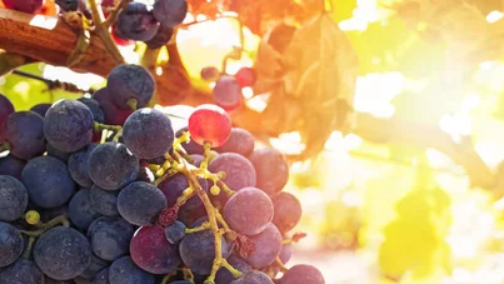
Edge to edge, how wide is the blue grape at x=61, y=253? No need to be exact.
15 millimetres
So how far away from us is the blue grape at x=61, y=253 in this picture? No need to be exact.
278 millimetres
